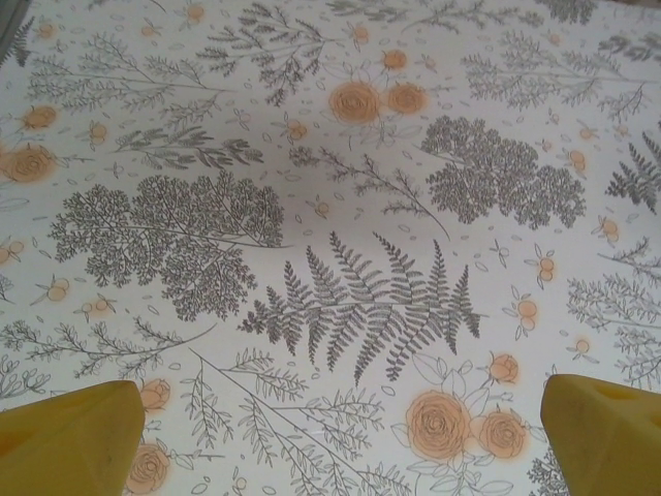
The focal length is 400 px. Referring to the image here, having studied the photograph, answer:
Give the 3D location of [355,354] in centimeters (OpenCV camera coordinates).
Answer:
(1.4, 6.8, 25.7)

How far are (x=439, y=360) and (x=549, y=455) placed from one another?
0.284ft

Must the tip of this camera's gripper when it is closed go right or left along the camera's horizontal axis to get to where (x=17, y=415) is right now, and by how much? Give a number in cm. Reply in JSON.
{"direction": "left", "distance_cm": 6.1}

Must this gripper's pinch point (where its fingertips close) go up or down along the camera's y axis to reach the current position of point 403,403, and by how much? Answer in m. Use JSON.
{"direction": "down", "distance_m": 0.062}

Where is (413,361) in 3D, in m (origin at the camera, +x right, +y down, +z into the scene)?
(0.051, 0.072, 0.258)

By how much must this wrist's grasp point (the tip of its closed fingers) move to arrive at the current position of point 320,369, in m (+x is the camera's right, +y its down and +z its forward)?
(-0.010, 0.042, 0.160)

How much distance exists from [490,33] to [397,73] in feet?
0.320

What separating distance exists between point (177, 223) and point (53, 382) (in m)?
0.122

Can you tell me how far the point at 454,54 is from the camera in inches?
13.30

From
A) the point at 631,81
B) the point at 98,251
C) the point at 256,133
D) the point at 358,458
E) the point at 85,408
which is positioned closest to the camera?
the point at 85,408

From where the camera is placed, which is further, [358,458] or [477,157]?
[477,157]

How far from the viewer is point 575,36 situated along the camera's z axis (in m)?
0.352

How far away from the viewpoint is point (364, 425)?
0.245m

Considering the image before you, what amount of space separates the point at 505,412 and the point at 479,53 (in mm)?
284

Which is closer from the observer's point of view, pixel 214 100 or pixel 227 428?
pixel 227 428

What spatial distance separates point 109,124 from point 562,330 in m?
0.355

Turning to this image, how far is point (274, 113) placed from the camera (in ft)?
1.014

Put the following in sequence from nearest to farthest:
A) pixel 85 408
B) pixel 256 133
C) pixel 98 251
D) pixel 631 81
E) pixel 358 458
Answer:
pixel 85 408, pixel 358 458, pixel 98 251, pixel 256 133, pixel 631 81

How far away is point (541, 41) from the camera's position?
34.8 cm

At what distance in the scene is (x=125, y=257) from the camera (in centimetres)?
26.8

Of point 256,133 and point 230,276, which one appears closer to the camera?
point 230,276

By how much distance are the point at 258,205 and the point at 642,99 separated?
1.086ft

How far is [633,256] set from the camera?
290 mm

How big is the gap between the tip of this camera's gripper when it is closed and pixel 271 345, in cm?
17.0

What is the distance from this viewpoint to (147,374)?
0.807 feet

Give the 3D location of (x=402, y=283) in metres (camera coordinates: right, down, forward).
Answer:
(0.046, 0.024, 0.274)

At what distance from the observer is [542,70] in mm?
338
